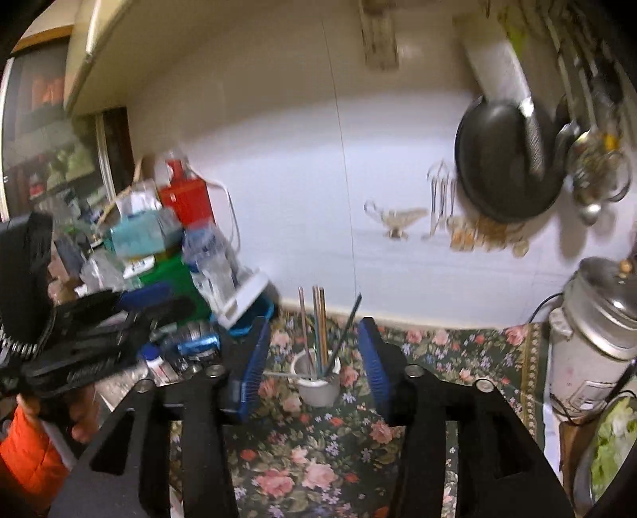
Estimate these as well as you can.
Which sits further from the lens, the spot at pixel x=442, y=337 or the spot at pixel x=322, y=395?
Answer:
the spot at pixel x=442, y=337
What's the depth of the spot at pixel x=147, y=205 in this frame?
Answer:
55.5 cm
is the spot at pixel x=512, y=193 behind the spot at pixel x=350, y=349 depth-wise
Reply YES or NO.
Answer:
NO
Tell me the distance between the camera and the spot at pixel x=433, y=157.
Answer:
39.0 cm
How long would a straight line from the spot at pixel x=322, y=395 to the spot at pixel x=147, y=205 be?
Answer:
63.8 cm
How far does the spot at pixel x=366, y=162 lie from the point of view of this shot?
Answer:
45.4 cm
